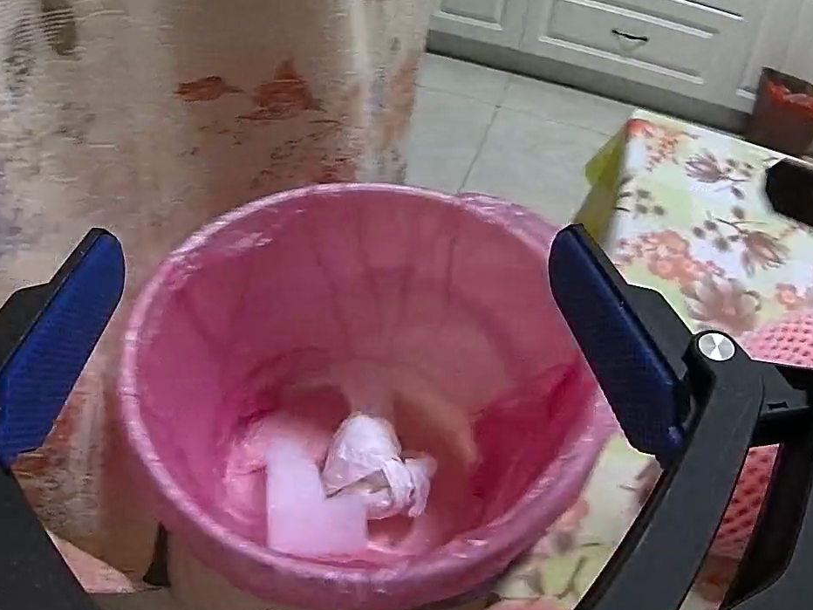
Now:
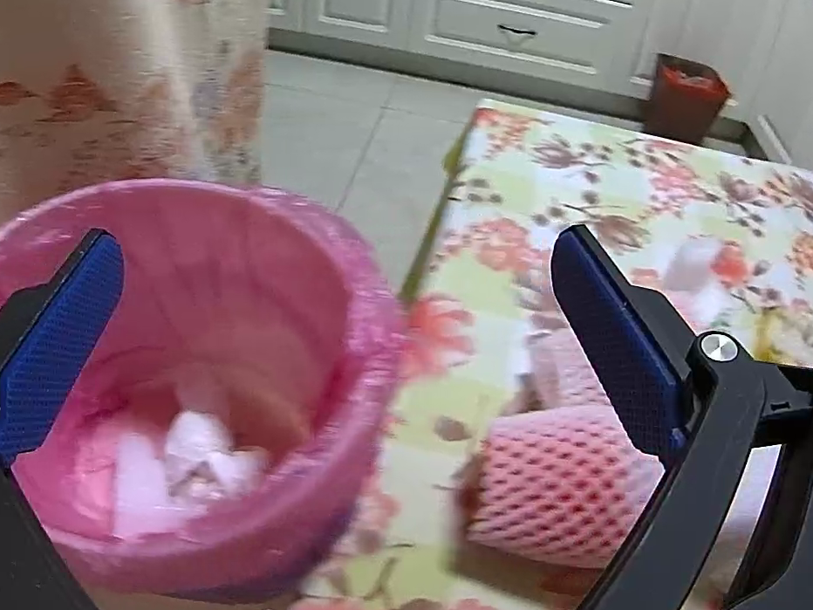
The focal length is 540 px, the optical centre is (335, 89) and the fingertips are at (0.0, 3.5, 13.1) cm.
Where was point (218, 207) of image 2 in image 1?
[430, 213]
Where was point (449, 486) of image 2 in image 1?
[633, 487]
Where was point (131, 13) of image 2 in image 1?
[343, 10]
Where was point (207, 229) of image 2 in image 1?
[412, 234]
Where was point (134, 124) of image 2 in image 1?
[334, 124]
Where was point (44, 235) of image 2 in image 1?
[244, 239]
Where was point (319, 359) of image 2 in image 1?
[509, 366]
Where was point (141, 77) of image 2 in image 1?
[346, 76]
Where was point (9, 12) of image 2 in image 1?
[223, 2]
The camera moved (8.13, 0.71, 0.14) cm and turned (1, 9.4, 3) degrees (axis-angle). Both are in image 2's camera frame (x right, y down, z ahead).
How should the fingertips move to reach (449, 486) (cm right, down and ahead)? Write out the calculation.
In image 1: (633, 487)
Lens distortion: too large to triangulate
Estimated depth ≈ 22.5 cm
Right of the camera ≈ 6.0 cm
Down from the camera ≈ 21.1 cm
From the fingertips = (right, down, depth) − fingertips = (6.0, 21.1, 22.5) − (0.0, 3.5, 13.1) = (6.0, 17.6, 9.4) cm
Between the fingers? no
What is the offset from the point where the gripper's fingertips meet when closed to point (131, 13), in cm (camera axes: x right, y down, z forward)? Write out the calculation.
In image 1: (343, 10)
Lens distortion: too large to triangulate
Estimated depth ≈ 32.8 cm
Right of the camera ≈ -13.2 cm
Down from the camera ≈ -4.9 cm
From the fingertips = (right, down, depth) − fingertips = (-13.2, -4.9, 32.8) − (0.0, 3.5, 13.1) = (-13.2, -8.4, 19.7) cm
Between the fingers? no
